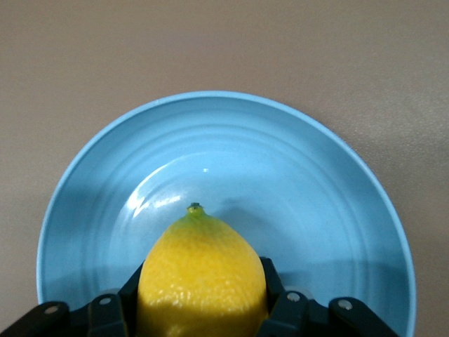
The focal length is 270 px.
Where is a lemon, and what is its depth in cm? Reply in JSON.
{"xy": [201, 281], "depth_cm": 10.6}
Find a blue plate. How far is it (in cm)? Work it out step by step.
Position in the image: (264, 168)
Edges: (54, 192), (399, 220)
Span in pixels = √((399 - 54)² + (220 - 192)²) = 346 px
Physical span ≈ 17.9 cm
Distance = focal length × physical span / span in pixels = 270 × 17.9 / 346 = 14.0 cm
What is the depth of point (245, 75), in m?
0.16
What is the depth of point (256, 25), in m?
0.16
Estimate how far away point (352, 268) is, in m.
0.14
